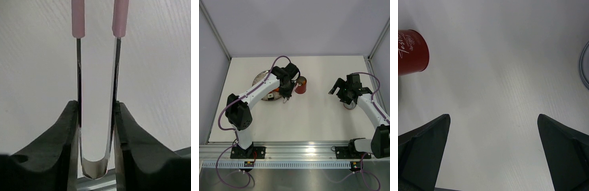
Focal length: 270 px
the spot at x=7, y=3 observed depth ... 9.7 in
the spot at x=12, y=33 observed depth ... 10.4 in
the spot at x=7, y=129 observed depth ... 13.8 in
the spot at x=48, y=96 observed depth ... 12.3 in
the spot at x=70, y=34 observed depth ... 10.4 in
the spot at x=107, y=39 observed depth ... 10.5 in
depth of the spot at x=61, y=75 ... 11.6 in
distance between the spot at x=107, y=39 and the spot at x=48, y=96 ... 3.9 in
